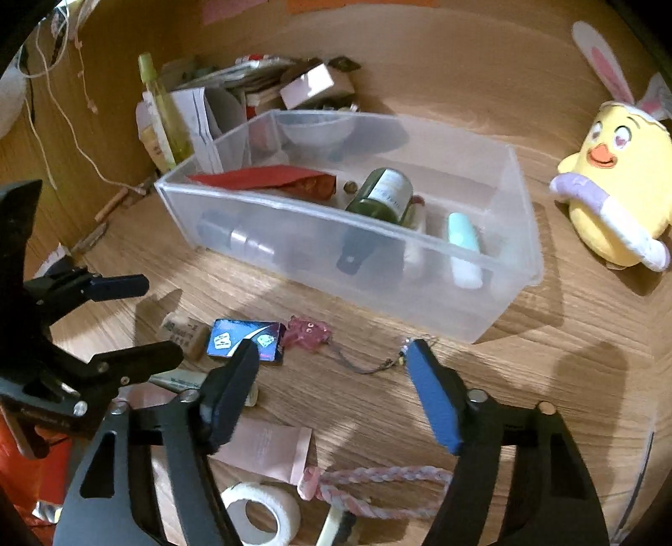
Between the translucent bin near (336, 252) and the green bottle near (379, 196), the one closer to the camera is the translucent bin.
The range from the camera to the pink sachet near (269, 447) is 11.0cm.
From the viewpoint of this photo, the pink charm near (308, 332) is 15.8cm away.
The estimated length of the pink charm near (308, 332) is 2.9cm.
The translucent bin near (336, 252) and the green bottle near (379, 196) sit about 6.1cm from each other.
